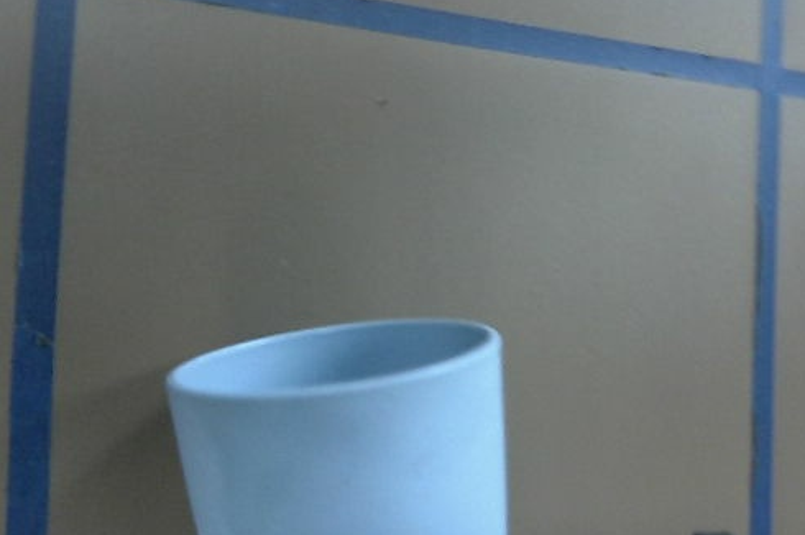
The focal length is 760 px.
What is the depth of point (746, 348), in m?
0.272
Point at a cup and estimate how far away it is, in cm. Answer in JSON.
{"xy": [344, 450], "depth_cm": 15.0}
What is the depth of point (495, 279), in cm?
24.0
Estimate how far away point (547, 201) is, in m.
0.247
